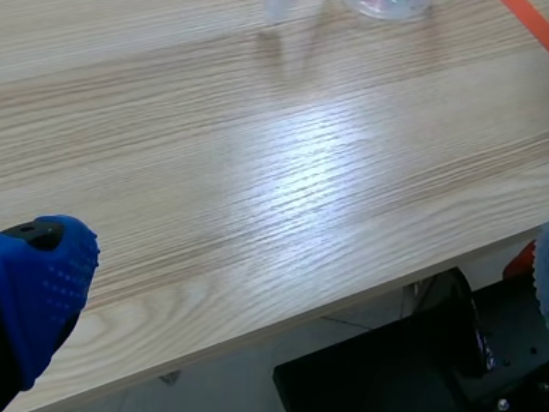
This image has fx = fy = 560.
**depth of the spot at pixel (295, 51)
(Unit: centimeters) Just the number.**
36.9

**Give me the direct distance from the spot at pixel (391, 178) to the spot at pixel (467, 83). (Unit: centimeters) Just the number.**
9.9

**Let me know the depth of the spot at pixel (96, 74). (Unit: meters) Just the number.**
0.347

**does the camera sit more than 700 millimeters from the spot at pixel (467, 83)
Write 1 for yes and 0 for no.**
0

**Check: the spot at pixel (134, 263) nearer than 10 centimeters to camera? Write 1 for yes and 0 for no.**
0

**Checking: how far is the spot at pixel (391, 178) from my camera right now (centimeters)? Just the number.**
31.7

